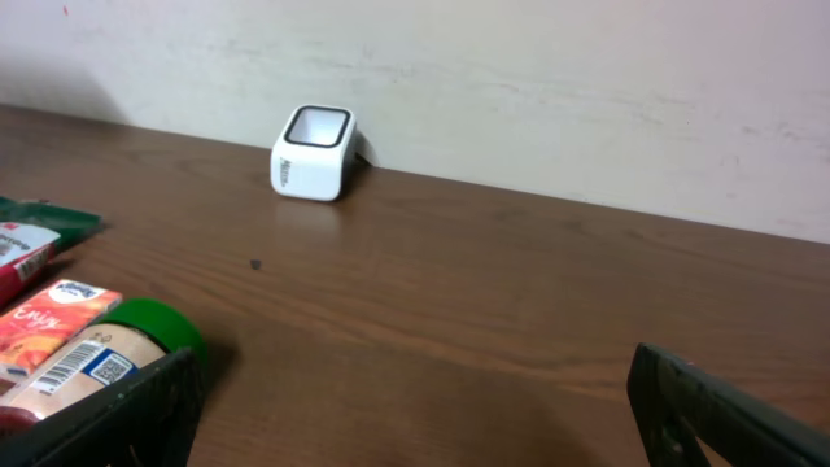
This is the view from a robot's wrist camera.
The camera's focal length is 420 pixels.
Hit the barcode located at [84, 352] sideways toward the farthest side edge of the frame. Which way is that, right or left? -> right
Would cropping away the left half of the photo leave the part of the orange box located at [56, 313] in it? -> no
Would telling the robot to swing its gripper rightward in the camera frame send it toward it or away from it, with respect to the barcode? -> away from it
